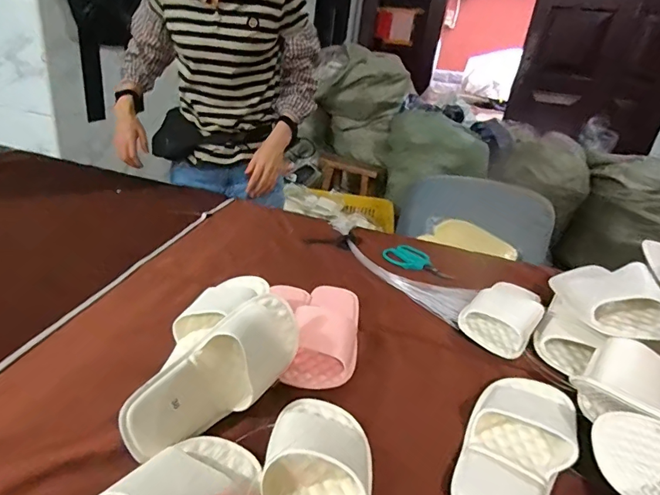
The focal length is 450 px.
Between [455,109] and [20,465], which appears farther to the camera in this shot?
[455,109]

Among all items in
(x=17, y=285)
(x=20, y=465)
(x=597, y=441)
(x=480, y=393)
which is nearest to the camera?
(x=20, y=465)

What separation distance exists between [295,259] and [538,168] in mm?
2032

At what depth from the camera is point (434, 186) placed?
1.58 metres

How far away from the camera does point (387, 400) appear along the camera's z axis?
1.798ft

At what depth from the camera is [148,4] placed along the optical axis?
109.2 centimetres

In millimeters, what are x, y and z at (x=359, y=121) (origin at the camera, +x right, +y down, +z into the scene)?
(172, -742, 2694)

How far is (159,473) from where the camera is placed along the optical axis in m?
0.38

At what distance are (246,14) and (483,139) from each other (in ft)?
5.87

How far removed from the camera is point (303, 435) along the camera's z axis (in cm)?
46.9

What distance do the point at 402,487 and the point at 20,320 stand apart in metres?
0.80

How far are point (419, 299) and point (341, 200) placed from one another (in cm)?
146.8

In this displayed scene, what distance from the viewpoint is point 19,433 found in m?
0.43

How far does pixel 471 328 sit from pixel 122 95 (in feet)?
3.37

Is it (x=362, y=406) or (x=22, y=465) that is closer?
(x=22, y=465)

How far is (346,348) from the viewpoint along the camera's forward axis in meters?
0.60

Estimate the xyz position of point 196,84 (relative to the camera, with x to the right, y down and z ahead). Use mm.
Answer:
(-343, -421, 1136)

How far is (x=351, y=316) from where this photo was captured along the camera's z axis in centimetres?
70.0

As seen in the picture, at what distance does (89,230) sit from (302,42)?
69.0 centimetres

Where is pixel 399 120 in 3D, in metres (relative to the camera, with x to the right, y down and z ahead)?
(0.384, -0.709, 2.571)

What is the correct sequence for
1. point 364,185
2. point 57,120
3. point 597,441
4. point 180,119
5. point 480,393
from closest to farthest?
1. point 597,441
2. point 480,393
3. point 180,119
4. point 57,120
5. point 364,185

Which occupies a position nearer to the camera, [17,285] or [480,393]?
[480,393]

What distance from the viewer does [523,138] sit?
267.7 cm
